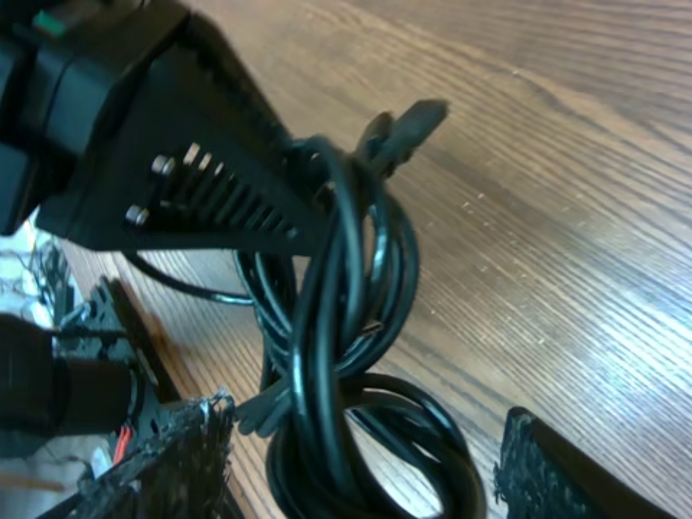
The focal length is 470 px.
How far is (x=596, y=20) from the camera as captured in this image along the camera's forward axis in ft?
0.918

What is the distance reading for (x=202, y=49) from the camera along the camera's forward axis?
0.140 m

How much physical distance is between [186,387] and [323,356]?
353 millimetres

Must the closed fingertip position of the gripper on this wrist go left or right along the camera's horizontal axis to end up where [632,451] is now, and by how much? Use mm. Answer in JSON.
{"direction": "right", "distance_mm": 133}

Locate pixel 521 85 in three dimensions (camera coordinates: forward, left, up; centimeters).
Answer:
(29.9, -11.5, 11.4)

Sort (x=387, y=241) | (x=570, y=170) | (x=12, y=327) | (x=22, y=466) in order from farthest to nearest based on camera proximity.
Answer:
(x=22, y=466) > (x=12, y=327) > (x=570, y=170) > (x=387, y=241)

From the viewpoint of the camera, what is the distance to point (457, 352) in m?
0.280

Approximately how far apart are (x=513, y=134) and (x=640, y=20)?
95 mm

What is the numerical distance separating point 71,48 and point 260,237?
0.076 meters

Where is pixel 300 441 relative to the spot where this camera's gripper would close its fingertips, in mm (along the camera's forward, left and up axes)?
(6, 14, -5)

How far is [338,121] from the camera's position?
15.29 inches

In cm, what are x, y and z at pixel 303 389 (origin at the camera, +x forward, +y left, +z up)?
(10.1, 0.9, -2.8)

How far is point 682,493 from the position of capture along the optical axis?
7.95 inches

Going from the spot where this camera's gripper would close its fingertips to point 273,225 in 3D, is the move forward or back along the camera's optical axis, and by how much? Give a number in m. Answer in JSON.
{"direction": "forward", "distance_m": 0.065}

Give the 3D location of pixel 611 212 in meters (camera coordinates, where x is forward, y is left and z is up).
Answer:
(0.248, -0.146, 0.026)

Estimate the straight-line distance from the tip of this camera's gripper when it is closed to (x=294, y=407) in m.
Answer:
0.017

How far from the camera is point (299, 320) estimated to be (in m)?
0.106

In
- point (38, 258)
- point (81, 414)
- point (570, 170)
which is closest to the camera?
point (570, 170)

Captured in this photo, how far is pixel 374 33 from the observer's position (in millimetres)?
390

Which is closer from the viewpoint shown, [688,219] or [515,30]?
[688,219]

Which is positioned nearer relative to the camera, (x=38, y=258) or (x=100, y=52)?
(x=100, y=52)

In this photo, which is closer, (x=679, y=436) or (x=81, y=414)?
(x=679, y=436)

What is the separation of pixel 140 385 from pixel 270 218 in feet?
1.037

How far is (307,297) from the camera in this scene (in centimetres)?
10.8

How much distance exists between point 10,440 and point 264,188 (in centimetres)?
30.2

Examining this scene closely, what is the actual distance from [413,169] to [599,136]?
12.1cm

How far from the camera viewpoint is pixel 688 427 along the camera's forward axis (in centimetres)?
20.7
